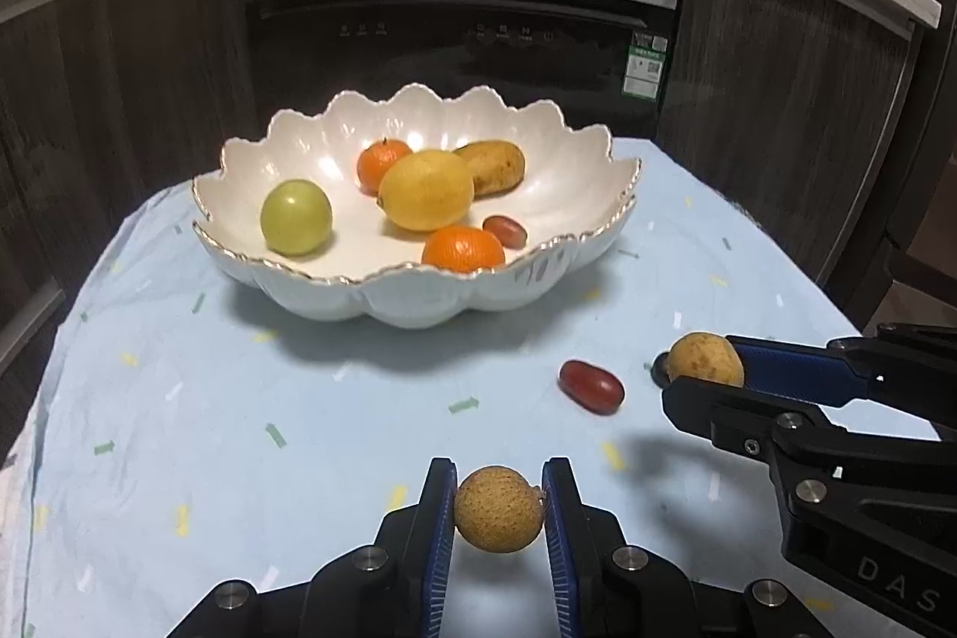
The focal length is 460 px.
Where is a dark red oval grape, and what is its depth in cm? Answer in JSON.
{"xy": [591, 387], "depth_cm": 21.2}
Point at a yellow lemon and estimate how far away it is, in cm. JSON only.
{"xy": [427, 191], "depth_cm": 26.8}
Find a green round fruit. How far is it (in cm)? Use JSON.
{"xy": [296, 217], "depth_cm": 25.1}
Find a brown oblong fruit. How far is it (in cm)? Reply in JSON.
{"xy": [493, 167], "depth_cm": 32.3}
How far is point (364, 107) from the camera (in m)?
0.348
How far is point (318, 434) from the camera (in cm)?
19.6
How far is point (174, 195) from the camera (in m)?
0.340
